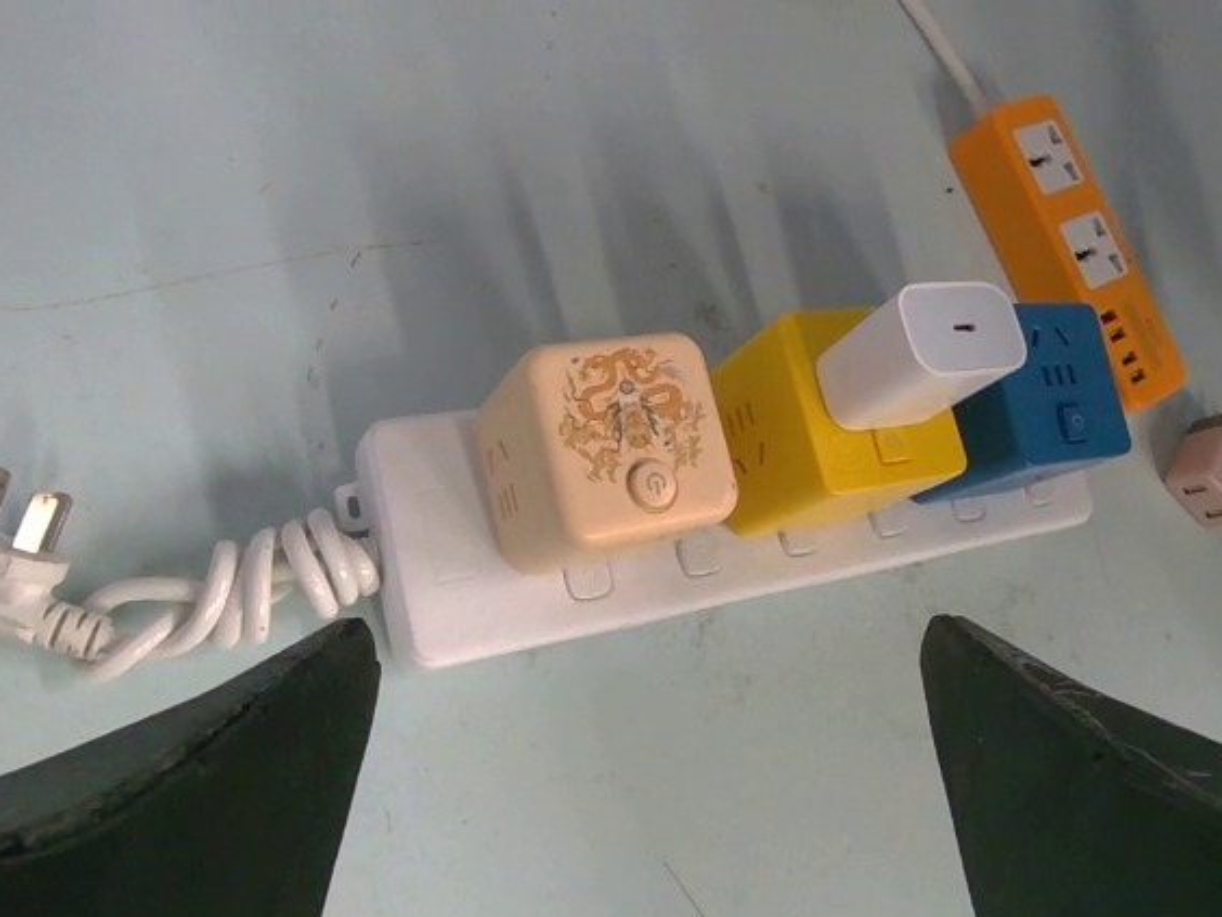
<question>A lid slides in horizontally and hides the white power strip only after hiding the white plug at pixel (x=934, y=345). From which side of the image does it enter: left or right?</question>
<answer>Right</answer>
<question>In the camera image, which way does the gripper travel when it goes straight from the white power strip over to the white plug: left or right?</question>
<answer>Right</answer>
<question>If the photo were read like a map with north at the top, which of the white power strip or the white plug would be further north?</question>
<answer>The white plug</answer>
